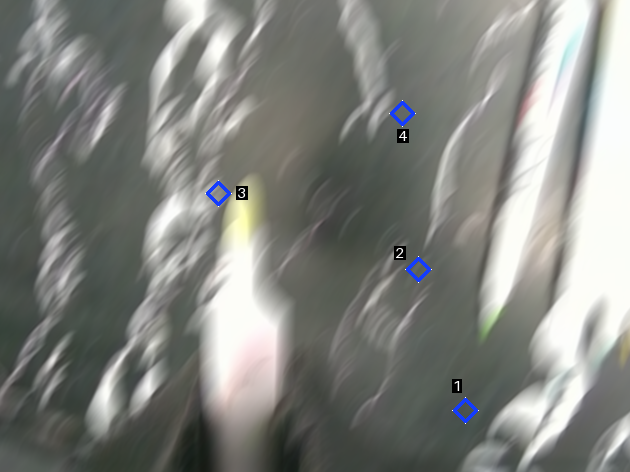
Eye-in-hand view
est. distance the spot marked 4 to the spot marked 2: 2.0 in
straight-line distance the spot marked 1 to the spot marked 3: 4.6 in
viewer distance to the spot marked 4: 8.1 in
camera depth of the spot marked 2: 8.8 in
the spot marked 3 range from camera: 8.8 in
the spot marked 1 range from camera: 9.4 in
